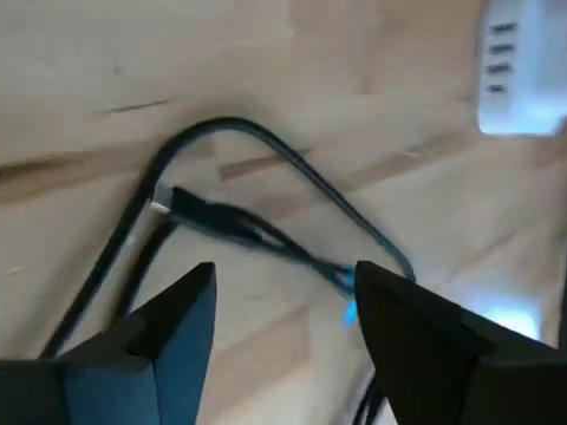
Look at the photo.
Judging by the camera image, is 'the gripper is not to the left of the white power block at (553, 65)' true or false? False.
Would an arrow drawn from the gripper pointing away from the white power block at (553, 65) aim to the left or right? Left.
